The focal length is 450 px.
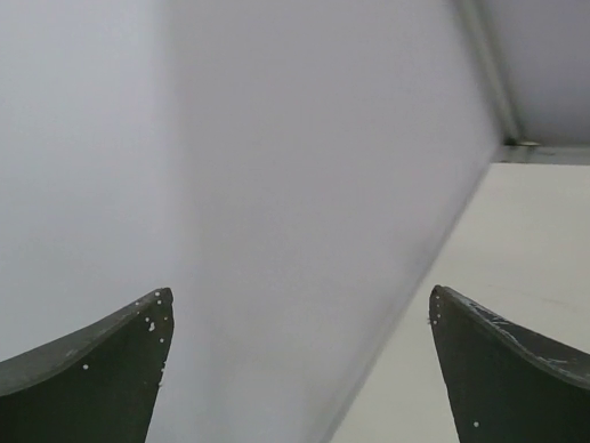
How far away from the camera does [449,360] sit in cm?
12.9

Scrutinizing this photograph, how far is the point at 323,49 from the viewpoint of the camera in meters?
0.50

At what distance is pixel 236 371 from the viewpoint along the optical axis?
48.1 cm

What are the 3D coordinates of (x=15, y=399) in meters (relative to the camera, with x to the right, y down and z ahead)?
(-0.044, 0.028, 0.069)

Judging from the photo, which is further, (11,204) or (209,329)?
(209,329)

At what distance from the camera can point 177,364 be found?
0.43 meters

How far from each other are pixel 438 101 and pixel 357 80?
0.545 ft

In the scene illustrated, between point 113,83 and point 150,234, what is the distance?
0.420 ft

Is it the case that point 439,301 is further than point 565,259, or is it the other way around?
point 565,259

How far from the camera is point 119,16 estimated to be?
358mm

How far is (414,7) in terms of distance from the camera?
58.2 cm

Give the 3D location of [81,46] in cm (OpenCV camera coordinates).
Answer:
(-16.0, -13.1, 34.4)

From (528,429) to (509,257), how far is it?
56.0 centimetres

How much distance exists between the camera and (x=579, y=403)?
0.07m

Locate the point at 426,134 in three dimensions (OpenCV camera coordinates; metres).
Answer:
(0.186, -0.123, 0.631)

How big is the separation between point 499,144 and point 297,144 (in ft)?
1.44

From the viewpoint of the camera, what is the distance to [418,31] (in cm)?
59.1

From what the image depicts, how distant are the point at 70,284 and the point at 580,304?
0.53 metres

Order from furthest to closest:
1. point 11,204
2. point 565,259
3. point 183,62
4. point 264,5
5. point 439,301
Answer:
point 565,259, point 264,5, point 183,62, point 11,204, point 439,301

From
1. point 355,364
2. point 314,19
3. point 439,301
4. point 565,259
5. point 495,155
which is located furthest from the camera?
point 495,155

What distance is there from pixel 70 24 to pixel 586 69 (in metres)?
0.63

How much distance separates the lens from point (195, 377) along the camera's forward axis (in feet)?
1.48

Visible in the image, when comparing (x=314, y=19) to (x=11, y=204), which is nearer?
(x=11, y=204)
